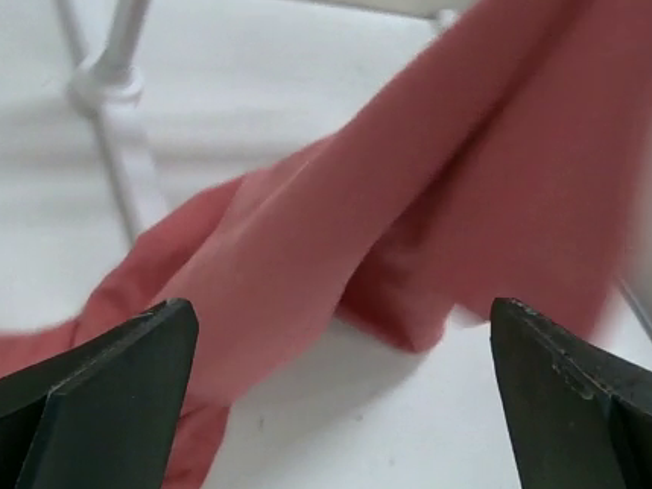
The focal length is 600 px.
3D distance between the point at (x=389, y=441) and the point at (x=143, y=249) = 260 millimeters
the point at (x=143, y=249) depth from viewpoint = 442 millimeters
farther-by the point at (x=145, y=90) vs the point at (x=525, y=482) = 470 millimeters
the point at (x=105, y=76) depth value = 529 millimeters
distance from camera to the point at (x=108, y=163) = 526 millimeters
viewer distance to the point at (x=139, y=416) = 115 millimeters
